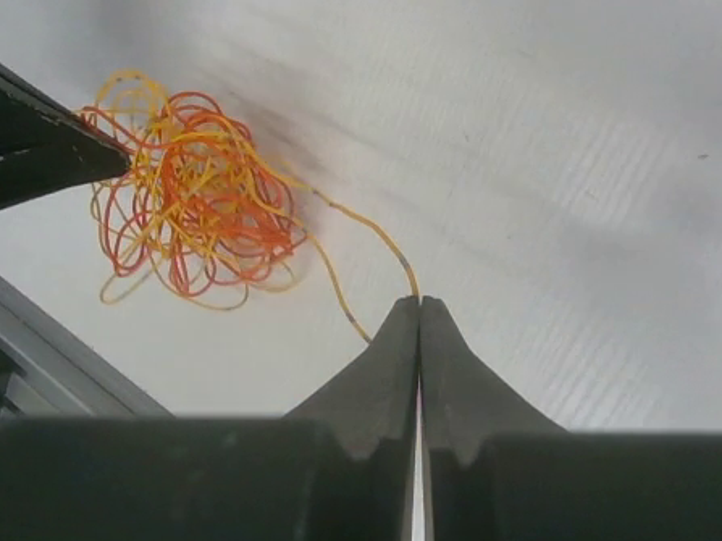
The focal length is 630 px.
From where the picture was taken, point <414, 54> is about 0.286m away.
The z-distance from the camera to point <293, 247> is 0.330m.
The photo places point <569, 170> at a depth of 0.258m.
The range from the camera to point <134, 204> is 0.377m.
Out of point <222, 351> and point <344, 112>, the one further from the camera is point <222, 351>.
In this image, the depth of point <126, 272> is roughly 0.382m.
